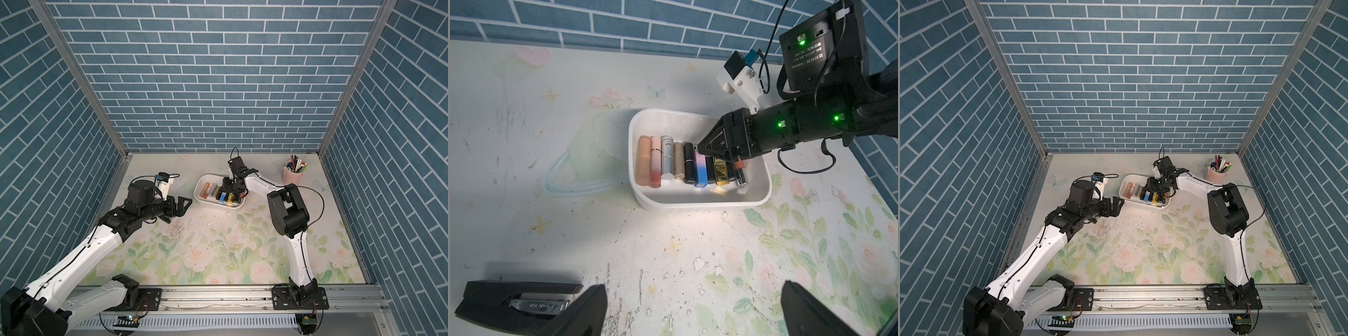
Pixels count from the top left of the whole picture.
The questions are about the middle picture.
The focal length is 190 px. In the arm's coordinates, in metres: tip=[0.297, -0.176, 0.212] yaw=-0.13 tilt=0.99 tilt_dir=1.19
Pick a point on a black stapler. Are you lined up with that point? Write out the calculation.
Black stapler: pixel (518, 303)
Going straight down, the gripper lands at: (642, 285)
Gap right in the picture: about -0.131 m
Gap up in the picture: about -0.016 m
Picture right, in the arm's axes = (cos(yaw), sin(yaw)) = (cos(-0.13), sin(-0.13)) = (0.992, -0.130)
Picture up, in the arm's axes = (-sin(yaw), cos(yaw)) = (0.130, 0.992)
Move = gap right * picture right + gap up * picture up = -0.131 * (0.992, -0.130) + (-0.016) * (0.130, 0.992) = (-0.132, 0.001) m
New position = tip + move = (0.297, -0.176) + (-0.132, 0.001) = (0.165, -0.175) m
Length of the move = sqrt((-0.132)^2 + 0.001^2) = 0.132 m
Lined up (within 0.02 m)? 0.132 >= 0.02, so no
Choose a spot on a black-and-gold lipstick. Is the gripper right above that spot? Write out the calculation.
Black-and-gold lipstick: pixel (721, 174)
Going straight down, the gripper lands at: (642, 285)
Gap right in the picture: about 0.114 m
Gap up in the picture: about 0.166 m
Picture right, in the arm's axes = (cos(yaw), sin(yaw)) = (cos(-0.13), sin(-0.13)) = (0.992, -0.130)
Picture up, in the arm's axes = (-sin(yaw), cos(yaw)) = (0.130, 0.992)
Move = gap right * picture right + gap up * picture up = 0.114 * (0.992, -0.130) + 0.166 * (0.130, 0.992) = (0.135, 0.150) m
New position = tip + move = (0.297, -0.176) + (0.135, 0.150) = (0.432, -0.026) m
Length of the move = sqrt(0.135^2 + 0.150^2) = 0.202 m
Lined up (within 0.02 m)? 0.202 >= 0.02, so no
